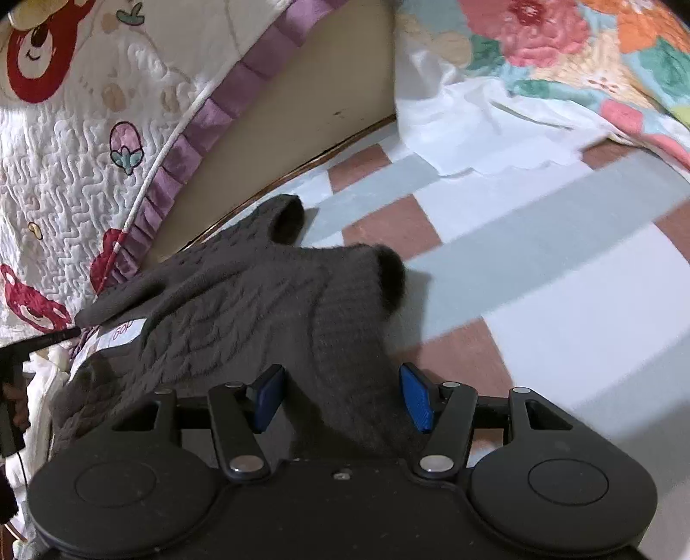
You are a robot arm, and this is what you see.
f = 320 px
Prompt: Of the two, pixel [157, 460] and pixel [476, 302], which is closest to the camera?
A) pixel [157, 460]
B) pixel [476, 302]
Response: A

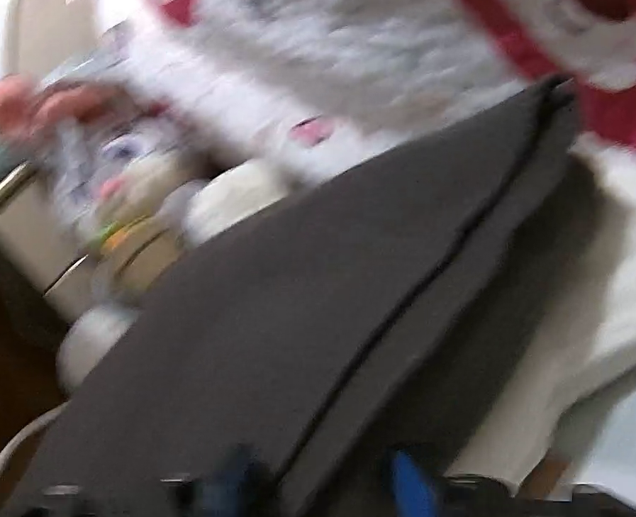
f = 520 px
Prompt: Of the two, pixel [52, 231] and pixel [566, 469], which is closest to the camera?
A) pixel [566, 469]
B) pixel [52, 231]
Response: A

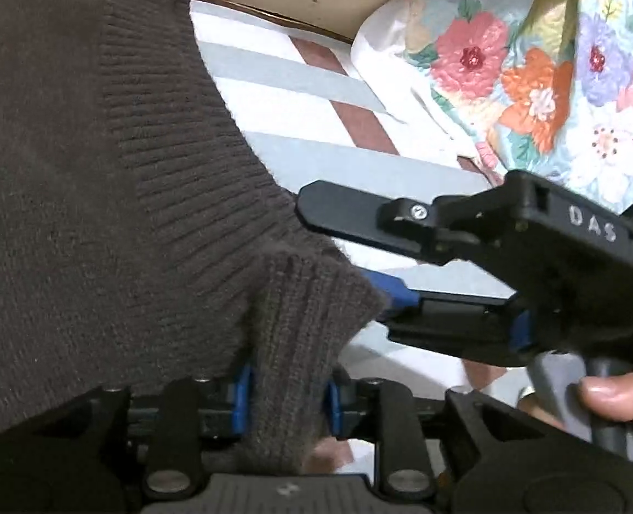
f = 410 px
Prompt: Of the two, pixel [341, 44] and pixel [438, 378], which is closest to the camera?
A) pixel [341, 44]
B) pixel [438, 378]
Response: B

